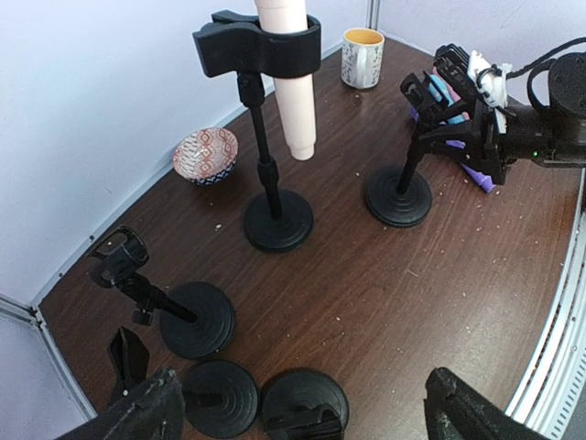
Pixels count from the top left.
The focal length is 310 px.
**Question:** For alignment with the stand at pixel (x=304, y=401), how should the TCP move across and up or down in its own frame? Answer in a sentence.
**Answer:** It's 0.1 cm to the right and 24.7 cm down in the gripper's frame.

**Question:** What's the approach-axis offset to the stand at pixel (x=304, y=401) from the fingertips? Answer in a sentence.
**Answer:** For the fingertips to be even with the stand at pixel (x=304, y=401), the arm must advance 16.2 cm.

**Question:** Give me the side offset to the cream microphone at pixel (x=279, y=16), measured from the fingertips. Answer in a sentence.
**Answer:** Measured left/right from the fingertips, the cream microphone at pixel (x=279, y=16) sits 1.7 cm to the left.

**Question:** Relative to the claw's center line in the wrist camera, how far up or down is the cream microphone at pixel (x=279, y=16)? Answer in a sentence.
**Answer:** Measured in the wrist cam image, the cream microphone at pixel (x=279, y=16)'s vertical distance from the end effector's aim line is 14.7 cm up.

